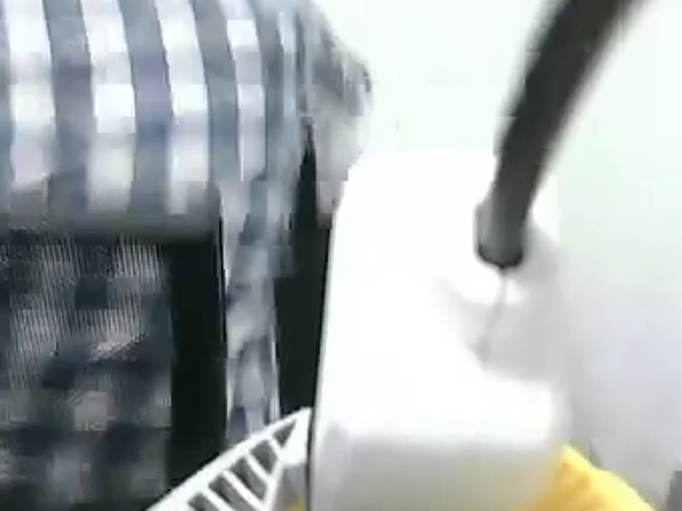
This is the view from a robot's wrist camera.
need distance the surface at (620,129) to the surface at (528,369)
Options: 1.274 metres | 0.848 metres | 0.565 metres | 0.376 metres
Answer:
1.274 metres
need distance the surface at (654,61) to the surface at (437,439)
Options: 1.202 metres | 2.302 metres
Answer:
1.202 metres
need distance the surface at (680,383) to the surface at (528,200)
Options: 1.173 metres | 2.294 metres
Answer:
1.173 metres
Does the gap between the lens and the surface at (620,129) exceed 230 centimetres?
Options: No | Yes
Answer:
No
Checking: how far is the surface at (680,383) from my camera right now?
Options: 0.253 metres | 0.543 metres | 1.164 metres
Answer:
1.164 metres
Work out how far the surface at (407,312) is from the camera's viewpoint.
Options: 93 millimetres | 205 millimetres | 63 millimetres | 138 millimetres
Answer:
93 millimetres
